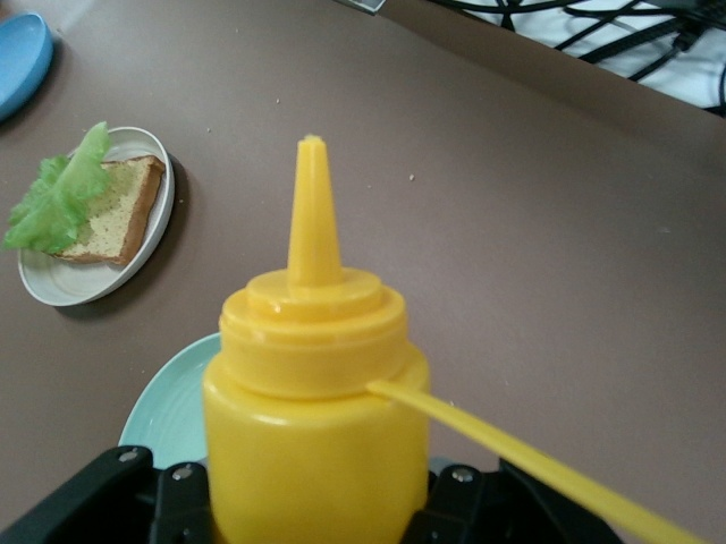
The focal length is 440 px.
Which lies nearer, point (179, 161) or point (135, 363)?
point (135, 363)

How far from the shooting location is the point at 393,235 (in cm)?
33.8

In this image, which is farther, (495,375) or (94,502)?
(495,375)

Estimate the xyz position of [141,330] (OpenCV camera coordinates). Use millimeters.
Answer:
(-204, 51, 397)

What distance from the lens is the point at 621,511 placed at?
0.070 metres

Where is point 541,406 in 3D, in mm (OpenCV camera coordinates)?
(106, 80, 263)

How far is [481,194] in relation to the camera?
0.323m

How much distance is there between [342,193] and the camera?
36.9 centimetres

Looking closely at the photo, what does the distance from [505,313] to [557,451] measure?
88mm

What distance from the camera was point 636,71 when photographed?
312 mm

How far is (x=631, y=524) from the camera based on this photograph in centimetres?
6.9

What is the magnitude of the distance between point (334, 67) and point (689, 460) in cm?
40.8

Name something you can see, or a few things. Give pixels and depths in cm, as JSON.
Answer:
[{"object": "beige plate", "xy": [67, 283], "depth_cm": 44.4}, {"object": "bottle", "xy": [312, 431], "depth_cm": 7.8}]

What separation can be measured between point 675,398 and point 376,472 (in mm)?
234

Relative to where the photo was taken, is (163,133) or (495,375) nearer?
(495,375)

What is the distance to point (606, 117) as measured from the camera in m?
0.309

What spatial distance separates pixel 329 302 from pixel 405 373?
9.3 centimetres

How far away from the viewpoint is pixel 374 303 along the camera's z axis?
0.295ft
